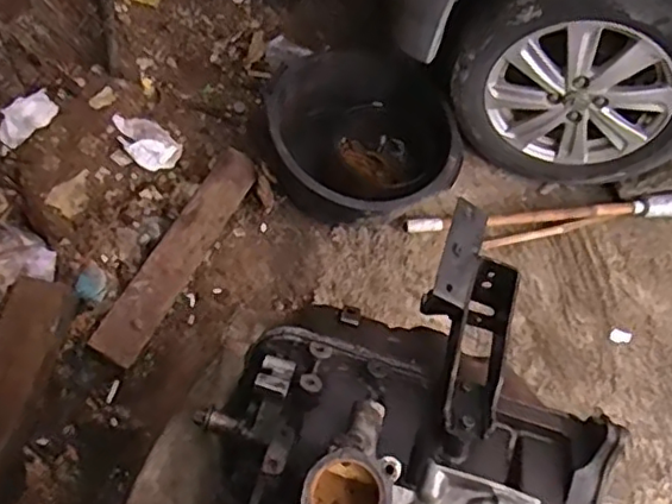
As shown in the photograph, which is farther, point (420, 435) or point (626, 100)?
point (626, 100)

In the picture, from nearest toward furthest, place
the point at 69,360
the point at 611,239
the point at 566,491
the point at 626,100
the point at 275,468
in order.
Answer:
the point at 275,468 < the point at 566,491 < the point at 69,360 < the point at 626,100 < the point at 611,239

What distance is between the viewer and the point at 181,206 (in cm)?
154.6

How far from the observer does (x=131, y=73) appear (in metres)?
1.652

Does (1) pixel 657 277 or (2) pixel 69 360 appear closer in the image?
(2) pixel 69 360

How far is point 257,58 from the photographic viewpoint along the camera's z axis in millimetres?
1790

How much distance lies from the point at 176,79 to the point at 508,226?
0.871 meters

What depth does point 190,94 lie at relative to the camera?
1.701 meters

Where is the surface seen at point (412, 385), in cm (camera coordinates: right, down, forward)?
(7.5, 13.2, 69.9)

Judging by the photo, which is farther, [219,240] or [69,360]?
[219,240]

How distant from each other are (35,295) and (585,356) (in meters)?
1.148

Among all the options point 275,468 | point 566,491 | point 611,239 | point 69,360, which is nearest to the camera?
point 275,468

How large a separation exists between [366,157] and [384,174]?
0.194ft

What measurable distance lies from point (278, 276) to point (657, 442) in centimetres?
85.6

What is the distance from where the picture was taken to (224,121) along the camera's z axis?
1.713 metres

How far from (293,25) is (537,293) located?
0.955 meters

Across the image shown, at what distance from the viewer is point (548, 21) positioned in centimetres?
140.7

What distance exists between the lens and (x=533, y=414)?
70.0cm

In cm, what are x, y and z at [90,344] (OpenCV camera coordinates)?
(-47.7, 18.0, 137.7)

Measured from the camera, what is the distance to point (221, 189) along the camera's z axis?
5.040ft

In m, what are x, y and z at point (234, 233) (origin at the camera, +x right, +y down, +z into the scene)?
(-0.224, -0.041, 1.566)

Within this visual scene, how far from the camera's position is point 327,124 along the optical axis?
1659 millimetres

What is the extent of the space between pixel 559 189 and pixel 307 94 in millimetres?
659
